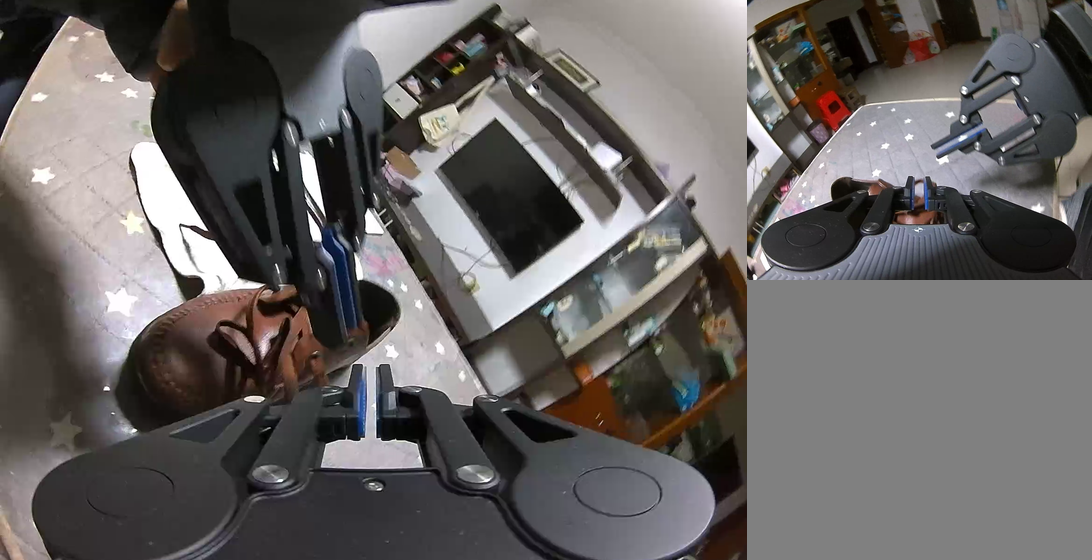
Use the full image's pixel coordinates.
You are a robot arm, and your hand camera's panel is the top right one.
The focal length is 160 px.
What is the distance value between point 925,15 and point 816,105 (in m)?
2.999

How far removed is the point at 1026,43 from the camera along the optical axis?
0.085 meters

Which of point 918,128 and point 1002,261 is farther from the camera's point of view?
point 918,128

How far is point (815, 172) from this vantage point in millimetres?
421

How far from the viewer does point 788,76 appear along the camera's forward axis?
5.023 ft

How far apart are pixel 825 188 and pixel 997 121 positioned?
1.496ft

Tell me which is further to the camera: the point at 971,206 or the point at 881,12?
the point at 881,12

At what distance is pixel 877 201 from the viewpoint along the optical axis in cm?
8.0

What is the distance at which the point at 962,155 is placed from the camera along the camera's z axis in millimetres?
305

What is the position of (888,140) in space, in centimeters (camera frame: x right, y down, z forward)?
(-7.9, -0.4, 41.9)

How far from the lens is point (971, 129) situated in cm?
12.7

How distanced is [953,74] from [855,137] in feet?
6.999

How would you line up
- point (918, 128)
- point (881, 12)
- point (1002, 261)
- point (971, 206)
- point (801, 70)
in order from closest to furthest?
1. point (1002, 261)
2. point (971, 206)
3. point (918, 128)
4. point (801, 70)
5. point (881, 12)

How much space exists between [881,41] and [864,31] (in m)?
1.157

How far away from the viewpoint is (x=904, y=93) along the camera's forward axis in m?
2.180

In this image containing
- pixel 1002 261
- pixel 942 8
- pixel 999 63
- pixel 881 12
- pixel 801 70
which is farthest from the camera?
pixel 942 8

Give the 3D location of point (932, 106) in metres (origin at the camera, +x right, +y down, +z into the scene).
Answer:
(0.043, -0.105, 0.468)

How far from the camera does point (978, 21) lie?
299.9 centimetres

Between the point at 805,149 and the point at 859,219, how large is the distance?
228.3 cm

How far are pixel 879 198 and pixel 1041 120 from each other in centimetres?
12.5

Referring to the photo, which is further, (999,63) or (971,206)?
(999,63)

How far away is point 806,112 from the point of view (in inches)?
69.38

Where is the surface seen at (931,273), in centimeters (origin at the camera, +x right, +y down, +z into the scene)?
(0.4, 4.1, 3.7)
